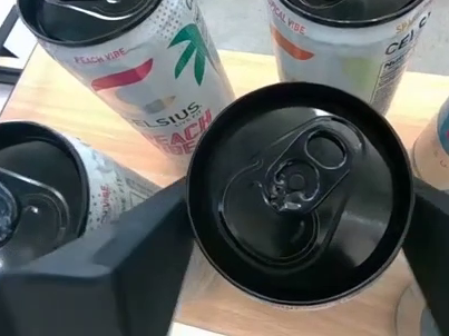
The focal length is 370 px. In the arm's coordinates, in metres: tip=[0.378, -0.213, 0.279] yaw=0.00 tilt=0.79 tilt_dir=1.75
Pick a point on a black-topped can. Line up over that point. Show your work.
Black-topped can: pixel (299, 191)
Going straight down, the gripper lands at: (304, 197)
Error right in the image ~ 0.001 m
Error up in the image ~ -0.004 m
Image right, in the arm's axes = (cos(yaw), sin(yaw)) = (cos(0.00), sin(0.00)) = (1.000, 0.000)
Image up, in the arm's axes = (-sin(yaw), cos(yaw)) = (0.000, 1.000)
Move = error right * image right + error up * image up = 0.001 * (1.000, 0.000) + (-0.004) * (0.000, 1.000) = (0.001, -0.004) m
Goal = tip + move = (0.378, -0.213) + (0.001, -0.004) = (0.379, -0.217) m
Distance to move = sqrt(0.001**2 + (-0.004)**2) = 0.004 m
Already lined up (within 0.02 m)? 0.004 < 0.02, so yes
